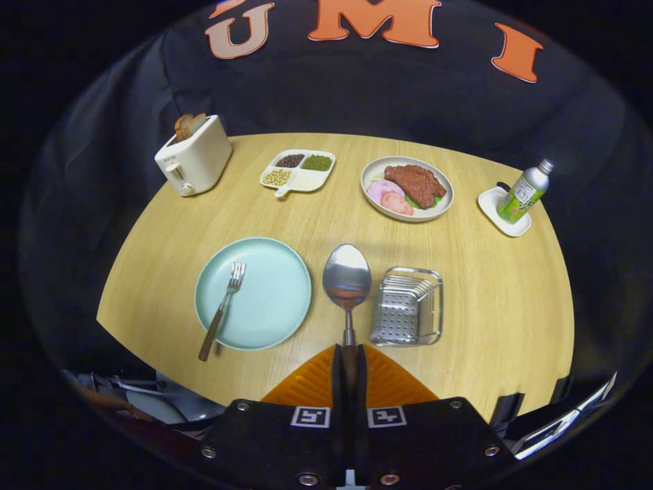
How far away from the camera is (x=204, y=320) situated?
30.9 centimetres

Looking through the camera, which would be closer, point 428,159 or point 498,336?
point 498,336

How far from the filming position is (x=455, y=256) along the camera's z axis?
0.35 metres

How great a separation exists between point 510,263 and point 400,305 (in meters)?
0.26

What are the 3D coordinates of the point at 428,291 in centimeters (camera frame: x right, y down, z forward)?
(13.5, 7.2, 27.7)

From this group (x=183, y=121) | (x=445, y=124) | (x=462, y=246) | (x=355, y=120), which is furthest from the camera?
(x=355, y=120)

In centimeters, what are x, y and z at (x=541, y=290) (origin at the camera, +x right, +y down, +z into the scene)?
(41.8, 9.9, 28.8)

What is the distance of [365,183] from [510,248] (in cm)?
34.2

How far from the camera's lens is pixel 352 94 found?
20.91 inches

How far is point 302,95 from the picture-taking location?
56.9 centimetres

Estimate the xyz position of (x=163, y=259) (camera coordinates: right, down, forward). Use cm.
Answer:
(-35.9, 3.0, 40.4)

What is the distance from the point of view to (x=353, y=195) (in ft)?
1.50

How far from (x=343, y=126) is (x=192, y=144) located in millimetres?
474

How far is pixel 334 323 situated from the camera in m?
0.31

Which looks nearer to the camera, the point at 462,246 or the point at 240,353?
the point at 240,353

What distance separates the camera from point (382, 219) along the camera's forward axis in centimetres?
41.5

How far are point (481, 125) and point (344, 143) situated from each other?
433 millimetres

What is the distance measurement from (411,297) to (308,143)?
0.55 metres

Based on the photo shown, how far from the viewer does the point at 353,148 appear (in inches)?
22.32

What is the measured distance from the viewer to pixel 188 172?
17.20 inches

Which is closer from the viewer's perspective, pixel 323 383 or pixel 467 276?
pixel 323 383

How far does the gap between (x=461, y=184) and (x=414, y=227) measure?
0.22 m

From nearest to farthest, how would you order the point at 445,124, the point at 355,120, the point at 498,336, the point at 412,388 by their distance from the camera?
the point at 412,388 < the point at 498,336 < the point at 445,124 < the point at 355,120
